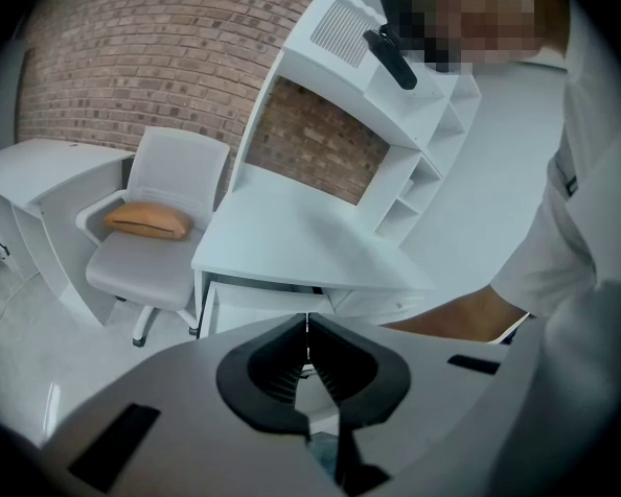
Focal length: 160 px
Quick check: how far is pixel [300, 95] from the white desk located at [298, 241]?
69.5 centimetres

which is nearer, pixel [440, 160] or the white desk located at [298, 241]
the white desk located at [298, 241]

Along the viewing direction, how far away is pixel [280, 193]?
70.8 centimetres

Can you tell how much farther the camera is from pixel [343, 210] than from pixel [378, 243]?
13.3 centimetres

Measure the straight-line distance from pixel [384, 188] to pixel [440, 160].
42.0 centimetres

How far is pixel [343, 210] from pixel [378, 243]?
28.8 centimetres

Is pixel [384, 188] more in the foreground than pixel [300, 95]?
no

